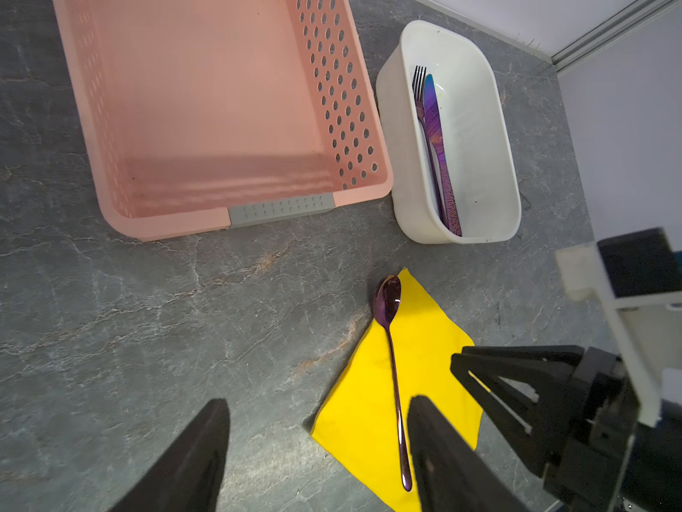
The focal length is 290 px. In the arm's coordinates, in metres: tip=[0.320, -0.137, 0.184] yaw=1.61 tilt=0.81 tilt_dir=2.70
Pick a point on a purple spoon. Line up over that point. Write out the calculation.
Purple spoon: pixel (391, 350)
Where the gripper would land: (222, 361)
Error right in the image: about 0.178 m
Error up in the image: about 0.002 m
Image right, in the arm's axes = (cos(yaw), sin(yaw)) = (cos(1.61), sin(1.61)) = (-0.039, 0.999)
Image up, in the arm's axes = (-sin(yaw), cos(yaw)) = (-0.999, -0.039)
Move = error right * image right + error up * image up = 0.178 * (-0.039, 0.999) + 0.002 * (-0.999, -0.039) = (-0.009, 0.178) m
New position = tip + move = (0.320, -0.137) + (-0.009, 0.178) = (0.311, 0.041) m
Distance to move = sqrt((-0.009)^2 + 0.178^2) = 0.178 m
Lined up before moving (within 0.02 m)? 0.178 >= 0.02, so no
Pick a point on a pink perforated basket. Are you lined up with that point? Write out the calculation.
Pink perforated basket: pixel (209, 111)
Where the gripper would land: (222, 361)
Error right in the image: about -0.028 m
Error up in the image: about 0.211 m
Image right, in the arm's axes = (cos(yaw), sin(yaw)) = (cos(1.61), sin(1.61)) = (-0.039, 0.999)
Image up, in the arm's axes = (-sin(yaw), cos(yaw)) = (-0.999, -0.039)
Move = error right * image right + error up * image up = -0.028 * (-0.039, 0.999) + 0.211 * (-0.999, -0.039) = (-0.210, -0.036) m
New position = tip + move = (0.320, -0.137) + (-0.210, -0.036) = (0.110, -0.173) m
Distance to move = sqrt((-0.210)^2 + (-0.036)^2) = 0.213 m
Lined up (within 0.02 m)? 0.213 >= 0.02, so no
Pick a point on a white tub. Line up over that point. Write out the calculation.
White tub: pixel (512, 185)
Where the gripper would land: (222, 361)
Error right in the image: about 0.332 m
Error up in the image: about 0.187 m
Image right, in the arm's axes = (cos(yaw), sin(yaw)) = (cos(1.61), sin(1.61)) = (-0.039, 0.999)
Image up, in the arm's axes = (-sin(yaw), cos(yaw)) = (-0.999, -0.039)
Move = error right * image right + error up * image up = 0.332 * (-0.039, 0.999) + 0.187 * (-0.999, -0.039) = (-0.200, 0.324) m
New position = tip + move = (0.320, -0.137) + (-0.200, 0.324) = (0.120, 0.187) m
Distance to move = sqrt((-0.200)^2 + 0.324^2) = 0.381 m
Lined up before moving (within 0.02 m)? 0.381 >= 0.02, so no
